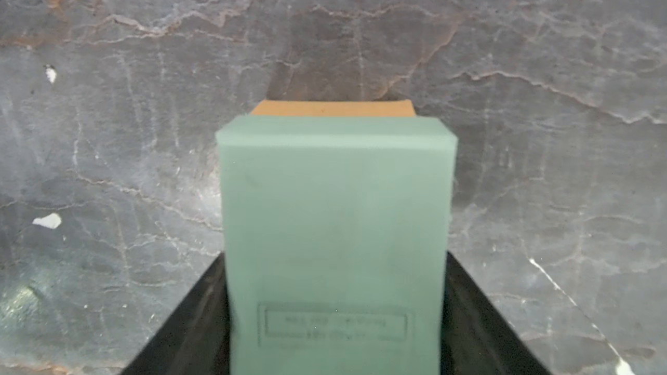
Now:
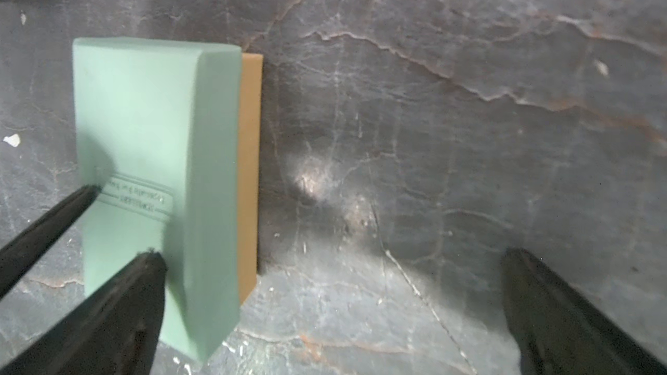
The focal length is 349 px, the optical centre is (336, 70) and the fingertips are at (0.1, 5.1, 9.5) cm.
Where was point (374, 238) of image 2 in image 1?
[519, 251]
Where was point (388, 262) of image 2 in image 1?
[532, 268]
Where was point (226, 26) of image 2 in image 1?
[359, 71]
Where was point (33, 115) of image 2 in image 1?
[81, 189]
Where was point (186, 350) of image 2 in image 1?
out of view
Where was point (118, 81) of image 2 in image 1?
[305, 186]
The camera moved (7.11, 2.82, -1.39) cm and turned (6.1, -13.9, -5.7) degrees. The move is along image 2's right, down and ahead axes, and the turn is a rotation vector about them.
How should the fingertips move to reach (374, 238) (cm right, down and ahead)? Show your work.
Same point in image 1: (519, 251)
Lens distortion: small
With the camera's turn undone = (519, 251) rotated by (-6.1, 13.9, 5.7) degrees = (638, 369)
Parallax in x = 638 - 374 = 264 px
Pixels from centre = 638 - 336 = 302 px
Depth = (focal length * move right - pixels from centre * move ahead) / parallax = (349 * 7.11 - 302 * (-1.39)) / 264 = (2481.39 - (-419.78)) / 264 = 2901.17 / 264 = 11.0 cm
Right of the camera ~ 1.2 cm
Down from the camera ~ 4.9 cm
Offset = (right, down, depth) - fingertips = (1.2, 4.9, 11.0) - (0.1, 5.1, 9.5) = (1.1, -0.2, 1.5) cm
Between the fingers? maybe
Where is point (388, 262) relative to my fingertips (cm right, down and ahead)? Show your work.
Same point in image 1: (532, 268)
Lens distortion: small
With the camera's turn undone = (532, 268) rotated by (-6.1, 13.9, 5.7) degrees = (657, 397)
Parallax in x = 657 - 388 = 269 px
Pixels from centre = 657 - 336 = 321 px
Depth = (focal length * move right - pixels from centre * move ahead) / parallax = (349 * 7.11 - 321 * (-1.39)) / 269 = (2481.39 - (-446.19)) / 269 = 2927.58 / 269 = 10.9 cm
Right of the camera ~ 1.7 cm
Down from the camera ~ 5.6 cm
Offset = (right, down, depth) - fingertips = (1.7, 5.6, 10.9) - (0.1, 5.1, 9.5) = (1.6, 0.5, 1.4) cm
Between the fingers? maybe
